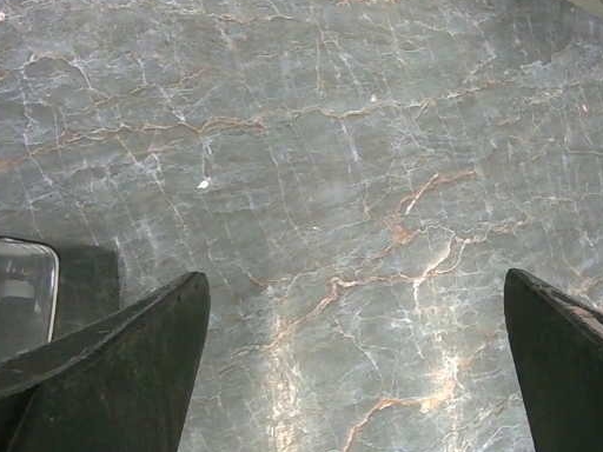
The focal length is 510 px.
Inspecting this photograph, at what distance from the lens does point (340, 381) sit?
0.253 m

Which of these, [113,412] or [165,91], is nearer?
[113,412]

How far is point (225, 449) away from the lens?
231 mm

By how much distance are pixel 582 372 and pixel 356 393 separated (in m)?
0.175

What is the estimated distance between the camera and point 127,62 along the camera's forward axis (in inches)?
9.49

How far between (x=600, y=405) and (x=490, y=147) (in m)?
0.243

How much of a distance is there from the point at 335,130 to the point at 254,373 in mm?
129

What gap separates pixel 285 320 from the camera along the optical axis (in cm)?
24.8

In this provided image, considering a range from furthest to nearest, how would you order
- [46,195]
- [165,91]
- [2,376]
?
[165,91] → [46,195] → [2,376]

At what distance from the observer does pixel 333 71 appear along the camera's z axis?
0.902 ft

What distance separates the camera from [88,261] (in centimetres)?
22.4

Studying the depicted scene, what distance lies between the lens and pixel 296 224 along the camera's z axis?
256 mm

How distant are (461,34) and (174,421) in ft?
0.916

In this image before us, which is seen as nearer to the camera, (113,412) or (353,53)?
(113,412)

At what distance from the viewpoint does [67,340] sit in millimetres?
102

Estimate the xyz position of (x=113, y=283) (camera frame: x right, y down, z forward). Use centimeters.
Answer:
(-7.8, 2.4, 22.5)

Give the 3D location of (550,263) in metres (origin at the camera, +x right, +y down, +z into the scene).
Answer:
(0.158, 0.024, 0.307)

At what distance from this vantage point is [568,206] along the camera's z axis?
31.9 cm

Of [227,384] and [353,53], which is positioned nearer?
[227,384]

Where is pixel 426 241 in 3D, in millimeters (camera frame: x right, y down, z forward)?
(71, 9, 279)

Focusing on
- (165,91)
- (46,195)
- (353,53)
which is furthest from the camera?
(353,53)

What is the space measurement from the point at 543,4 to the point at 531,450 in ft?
0.967

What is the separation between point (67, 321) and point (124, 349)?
0.132m
